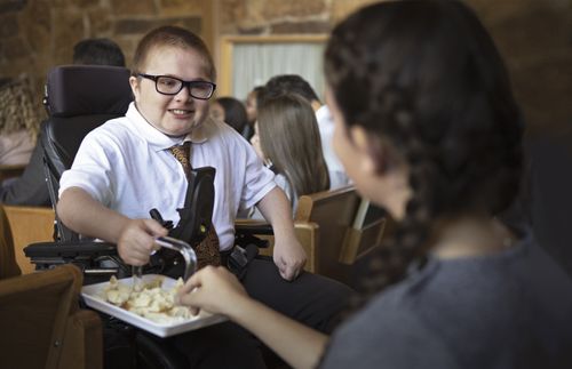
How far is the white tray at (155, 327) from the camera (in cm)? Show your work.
Endpoints: (81, 290), (225, 320)
Real size ≈ 26.1 cm
Size in pixels = √((225 - 81)² + (320 - 290)²) = 147 px
Focal length ≈ 710 px
Distance from the camera = focal length × real size / size in pixels = 710 × 26.1 / 147 = 126.1 cm
